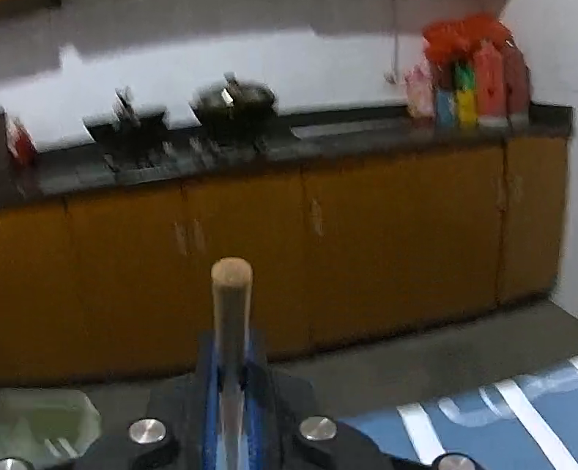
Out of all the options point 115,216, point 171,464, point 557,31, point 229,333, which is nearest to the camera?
point 171,464

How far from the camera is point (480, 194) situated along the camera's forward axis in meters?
1.57

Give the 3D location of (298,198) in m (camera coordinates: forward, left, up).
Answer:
(1.440, -0.031, 0.117)

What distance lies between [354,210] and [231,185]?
41.7 cm

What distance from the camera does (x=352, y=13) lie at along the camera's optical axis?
1842mm

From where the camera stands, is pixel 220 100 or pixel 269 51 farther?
pixel 269 51

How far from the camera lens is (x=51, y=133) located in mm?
1717

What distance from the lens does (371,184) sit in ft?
4.84

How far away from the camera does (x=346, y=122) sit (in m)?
1.96

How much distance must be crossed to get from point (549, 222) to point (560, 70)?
64.2cm

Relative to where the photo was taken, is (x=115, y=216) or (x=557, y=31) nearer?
(x=115, y=216)

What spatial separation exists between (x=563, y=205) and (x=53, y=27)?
2.32 meters

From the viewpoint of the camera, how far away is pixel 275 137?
1.75 meters

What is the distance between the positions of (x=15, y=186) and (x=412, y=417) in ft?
4.86

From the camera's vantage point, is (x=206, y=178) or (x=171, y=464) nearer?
(x=171, y=464)

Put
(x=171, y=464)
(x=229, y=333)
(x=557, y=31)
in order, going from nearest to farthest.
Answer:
(x=171, y=464) < (x=229, y=333) < (x=557, y=31)

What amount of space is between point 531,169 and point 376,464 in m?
1.82

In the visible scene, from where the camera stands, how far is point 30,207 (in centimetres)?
126.0

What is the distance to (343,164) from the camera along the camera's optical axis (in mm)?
1439

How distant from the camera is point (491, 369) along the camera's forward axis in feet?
4.81

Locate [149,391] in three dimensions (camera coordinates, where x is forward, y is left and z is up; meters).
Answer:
(1.489, 0.490, -0.563)

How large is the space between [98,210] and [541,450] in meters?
1.31

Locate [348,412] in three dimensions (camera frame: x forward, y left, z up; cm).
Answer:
(134.9, -20.0, -56.0)
